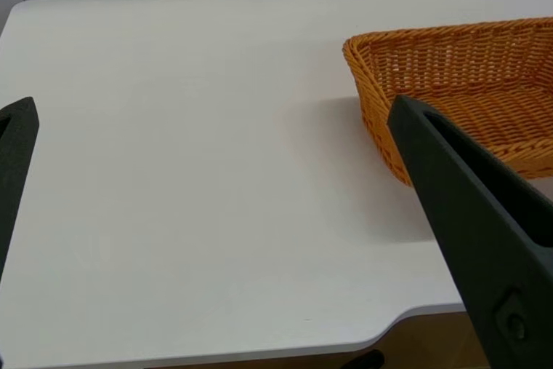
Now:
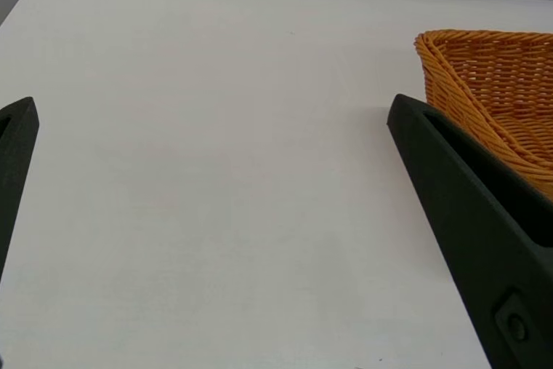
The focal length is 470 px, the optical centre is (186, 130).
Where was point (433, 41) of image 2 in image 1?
[357, 46]
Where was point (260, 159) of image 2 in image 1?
[225, 162]
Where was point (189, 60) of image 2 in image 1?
[158, 76]
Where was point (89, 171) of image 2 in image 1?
[86, 191]
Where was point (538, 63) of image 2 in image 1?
[447, 51]
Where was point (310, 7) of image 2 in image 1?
[262, 7]
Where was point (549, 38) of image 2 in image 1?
[454, 29]
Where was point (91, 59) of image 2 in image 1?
[74, 86]
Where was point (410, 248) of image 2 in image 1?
[346, 222]
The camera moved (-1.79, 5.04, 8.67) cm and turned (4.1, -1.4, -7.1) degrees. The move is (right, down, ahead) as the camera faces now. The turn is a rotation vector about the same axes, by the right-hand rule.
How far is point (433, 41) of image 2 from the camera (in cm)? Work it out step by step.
Match in image 1: (357, 46)
Lens distortion: small
Without the rotation = (357, 46) rotated by (-4.1, 1.4, 7.1) degrees = (376, 102)
Disparity in y = 102 − 41 = 61 px
Pixels from centre = 102 − 130 = -28 px
Depth = (focal length × move down − pixels from centre × move ahead) ÷ disparity = (470 × 5.04 − (-28) × 8.67) ÷ 61 = (2368.8 − (-242.76)) ÷ 61 = 2611.56 ÷ 61 = 42.8 cm
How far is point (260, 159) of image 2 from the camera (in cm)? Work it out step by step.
Match in image 1: (225, 162)
Lens distortion: small
Without the rotation = (225, 162) rotated by (-4.1, 1.4, 7.1) degrees = (231, 201)
Disparity in y = 201 − 159 = 42 px
Pixels from centre = 201 − 130 = 71 px
Depth = (focal length × move down − pixels from centre × move ahead) ÷ disparity = (470 × 5.04 − 71 × 8.67) ÷ 42 = (2368.8 − 615.57) ÷ 42 = 1753.23 ÷ 42 = 41.7 cm
